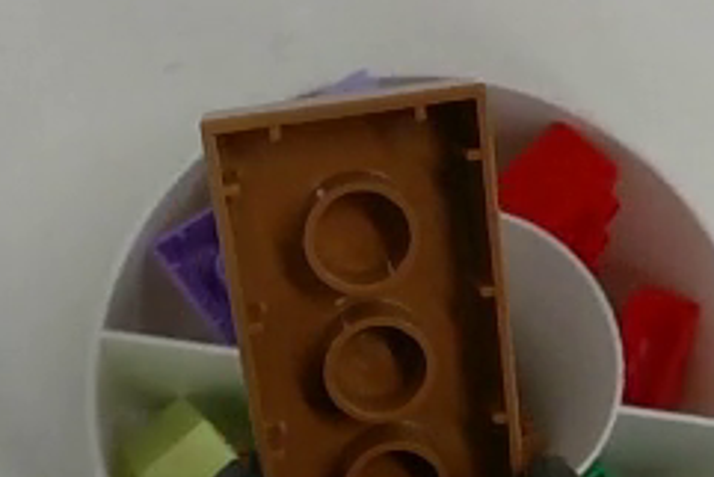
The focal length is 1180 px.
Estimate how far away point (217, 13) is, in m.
0.368
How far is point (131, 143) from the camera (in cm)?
35.1
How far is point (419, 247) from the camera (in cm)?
13.7
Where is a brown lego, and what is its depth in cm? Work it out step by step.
Location: (357, 205)
Endpoints: (247, 373), (507, 332)
Apparent size = √((507 − 247)² + (373 − 332)²) = 263 px
True size ≈ 3.1 cm
Distance = focal length × true size / apparent size = 1180 × 3.1 / 263 = 13.9 cm
